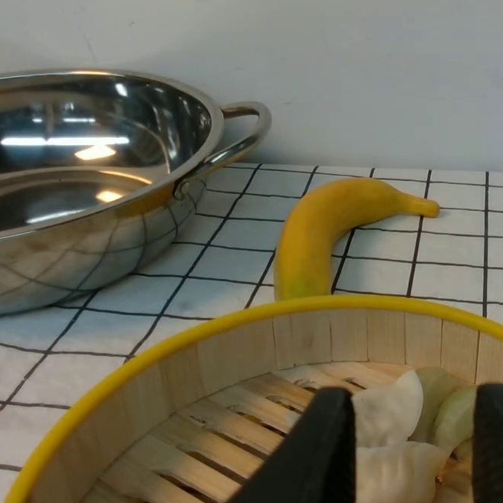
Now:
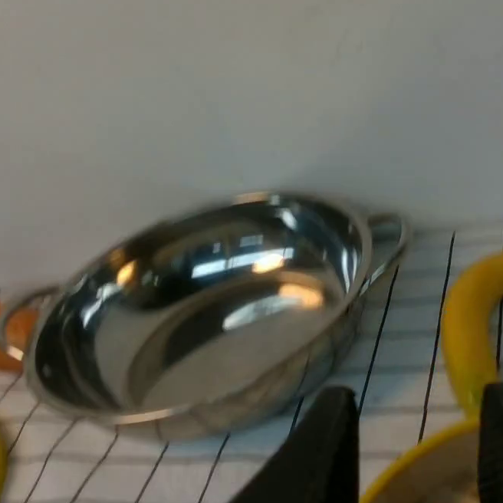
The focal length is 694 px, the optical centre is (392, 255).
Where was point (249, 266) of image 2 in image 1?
[72, 148]
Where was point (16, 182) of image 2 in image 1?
out of view
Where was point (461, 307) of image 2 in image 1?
[305, 219]
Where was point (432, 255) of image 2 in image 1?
[287, 180]
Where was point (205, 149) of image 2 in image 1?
[48, 4]
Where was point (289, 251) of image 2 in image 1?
[122, 141]
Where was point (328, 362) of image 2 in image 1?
[136, 252]
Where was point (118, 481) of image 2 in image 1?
out of view
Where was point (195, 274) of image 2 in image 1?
[6, 142]
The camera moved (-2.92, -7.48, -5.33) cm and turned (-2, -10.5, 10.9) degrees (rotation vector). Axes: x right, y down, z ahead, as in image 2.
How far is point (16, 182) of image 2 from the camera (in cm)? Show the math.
Same point in image 1: out of view, so can't triangulate
Depth by eye ≈ 69.0 cm
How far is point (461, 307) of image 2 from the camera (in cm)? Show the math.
Same point in image 1: (305, 219)
Lens distortion: small
With the camera's turn undone = (305, 219) rotated by (2, 10.5, -10.9) degrees = (424, 200)
Shift in y = 200 − 307 = -107 px
Pixels from centre = 200 − 255 = -55 px
Depth = (focal length × move down − pixels from centre × move ahead) / shift = (694 × (-7.48) − (-55) × (-5.33)) / (-107) = (-5191.12 − 293.15) / (-107) = -5484.27 / (-107) = 51.3 cm
